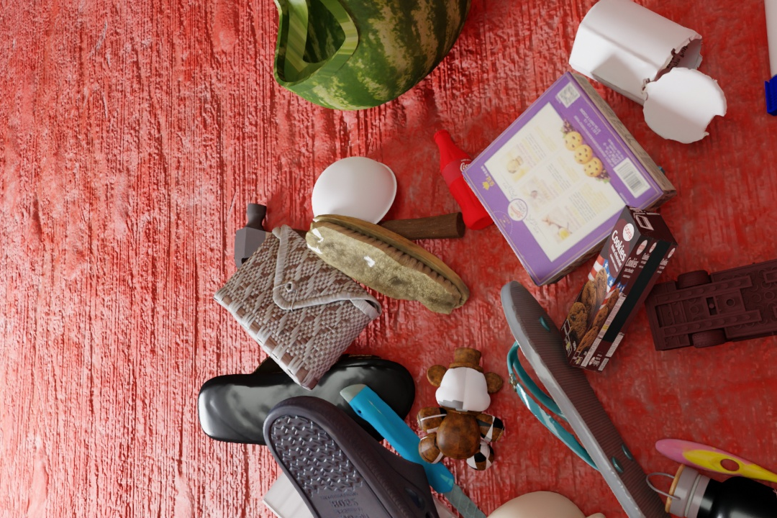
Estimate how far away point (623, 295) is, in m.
0.56
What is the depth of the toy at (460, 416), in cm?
66.6
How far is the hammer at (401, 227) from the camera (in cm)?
79.5
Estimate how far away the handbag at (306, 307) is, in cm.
75.0
